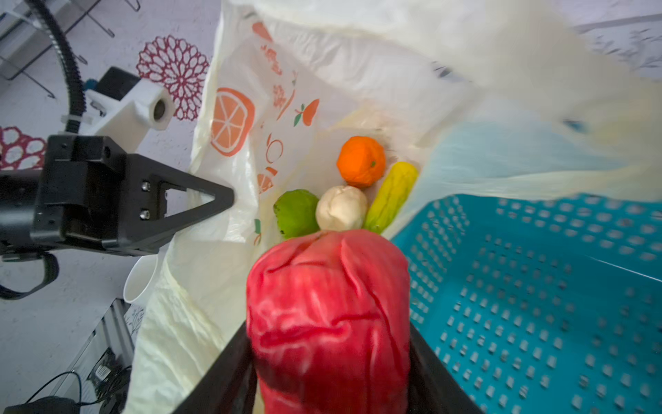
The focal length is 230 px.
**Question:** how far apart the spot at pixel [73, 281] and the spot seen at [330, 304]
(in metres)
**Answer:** 0.708 m.

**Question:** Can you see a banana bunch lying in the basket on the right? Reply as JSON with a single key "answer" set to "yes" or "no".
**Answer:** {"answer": "no"}

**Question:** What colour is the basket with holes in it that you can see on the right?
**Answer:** Teal blue

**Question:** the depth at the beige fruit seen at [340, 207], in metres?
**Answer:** 0.279 m.

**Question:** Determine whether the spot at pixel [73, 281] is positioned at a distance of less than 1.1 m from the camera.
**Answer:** Yes.

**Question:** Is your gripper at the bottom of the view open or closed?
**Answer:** It is closed around a red object.

